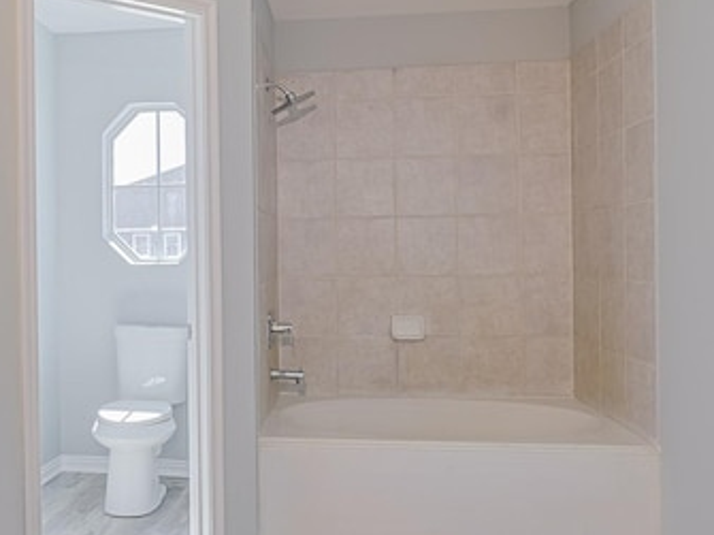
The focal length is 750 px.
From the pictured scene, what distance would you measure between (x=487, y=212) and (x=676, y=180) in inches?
48.7

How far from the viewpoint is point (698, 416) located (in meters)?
2.64

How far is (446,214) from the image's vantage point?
3895 mm

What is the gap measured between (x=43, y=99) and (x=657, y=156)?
288 centimetres

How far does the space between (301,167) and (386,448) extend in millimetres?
1578

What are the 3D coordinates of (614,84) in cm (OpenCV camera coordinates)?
(105, -76, 330)

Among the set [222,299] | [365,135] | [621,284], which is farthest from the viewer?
[365,135]

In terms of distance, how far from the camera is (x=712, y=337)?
2.52 metres

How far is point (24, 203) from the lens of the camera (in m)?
2.08

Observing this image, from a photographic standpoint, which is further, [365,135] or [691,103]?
[365,135]

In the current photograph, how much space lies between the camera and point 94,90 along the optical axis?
12.7ft

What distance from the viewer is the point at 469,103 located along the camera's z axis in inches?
153

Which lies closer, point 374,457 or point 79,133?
point 374,457

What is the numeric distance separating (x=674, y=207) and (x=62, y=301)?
291cm

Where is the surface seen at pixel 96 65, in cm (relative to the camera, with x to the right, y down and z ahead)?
(-141, -110, 387)

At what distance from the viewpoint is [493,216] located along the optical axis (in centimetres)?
391

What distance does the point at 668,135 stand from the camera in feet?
9.22

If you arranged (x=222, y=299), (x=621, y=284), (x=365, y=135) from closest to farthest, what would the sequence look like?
(x=222, y=299) → (x=621, y=284) → (x=365, y=135)

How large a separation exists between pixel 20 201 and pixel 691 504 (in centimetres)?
237

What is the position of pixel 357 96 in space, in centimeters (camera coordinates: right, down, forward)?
(-1, -87, 385)

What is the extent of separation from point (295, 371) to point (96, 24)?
6.86ft

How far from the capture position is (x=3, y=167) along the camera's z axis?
203 cm

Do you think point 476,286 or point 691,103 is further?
point 476,286
